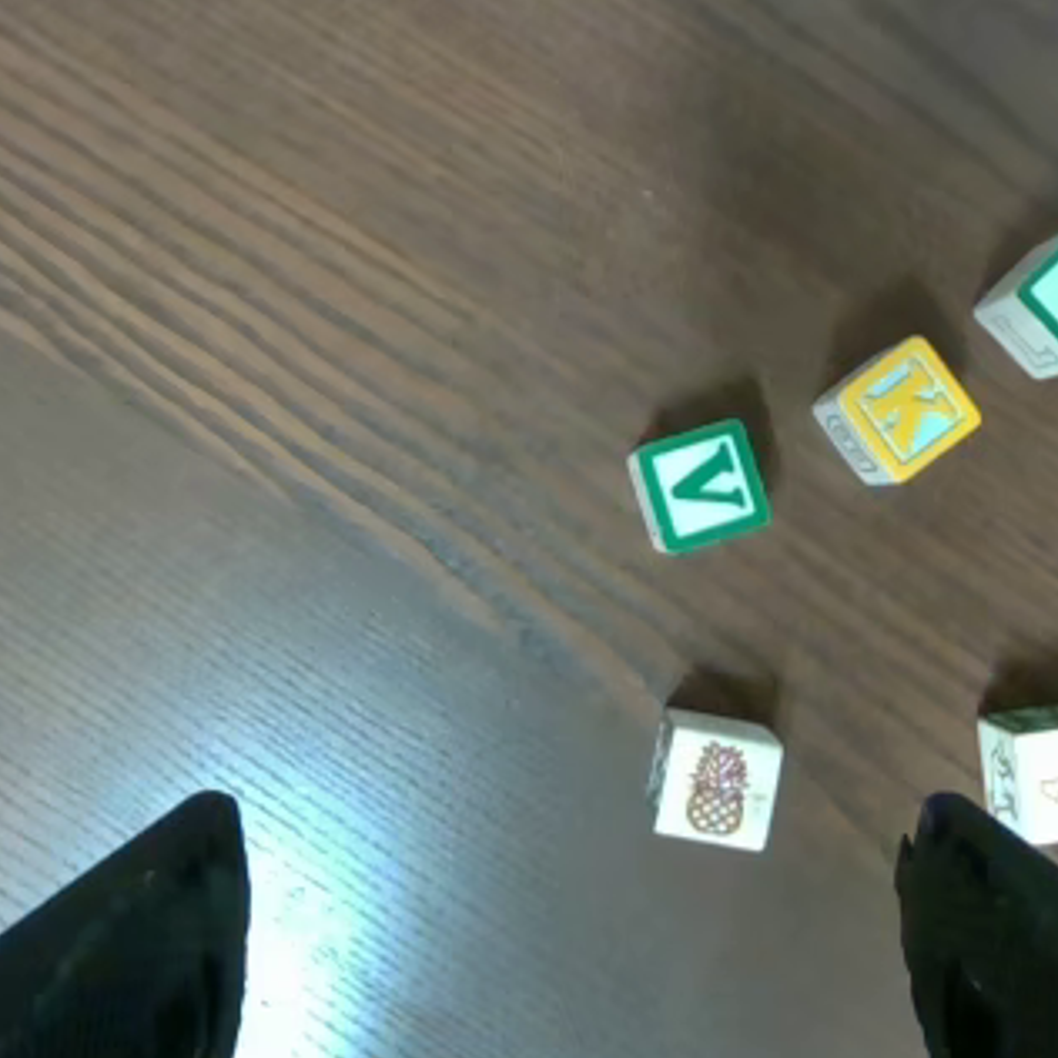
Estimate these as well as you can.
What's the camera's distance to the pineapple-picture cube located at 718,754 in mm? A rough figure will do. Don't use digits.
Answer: two hundred ninety-two millimetres
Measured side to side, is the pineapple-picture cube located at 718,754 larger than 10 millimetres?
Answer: yep
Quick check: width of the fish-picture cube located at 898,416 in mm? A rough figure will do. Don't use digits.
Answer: thirty-five millimetres
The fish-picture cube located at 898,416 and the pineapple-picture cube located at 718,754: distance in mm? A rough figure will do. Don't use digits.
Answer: one hundred four millimetres
